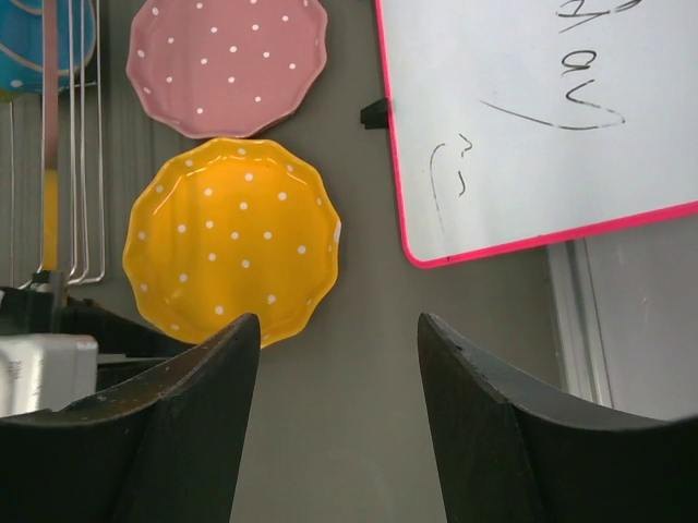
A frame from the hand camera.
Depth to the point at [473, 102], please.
0.305 meters

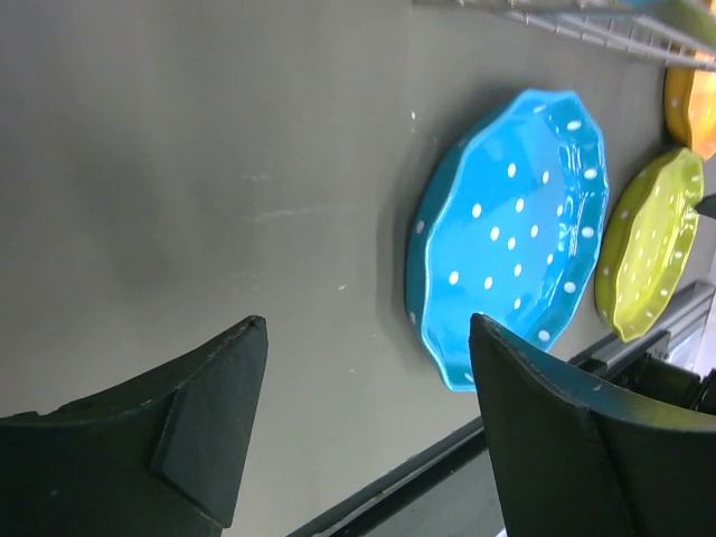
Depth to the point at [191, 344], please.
0.178 meters

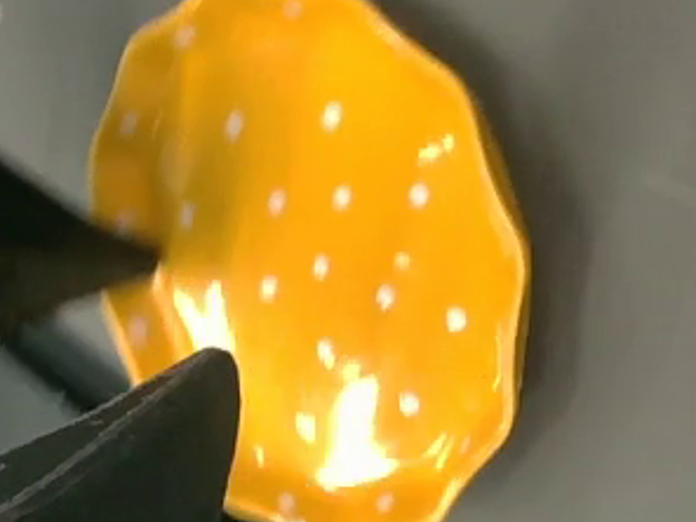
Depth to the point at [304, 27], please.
0.304 meters

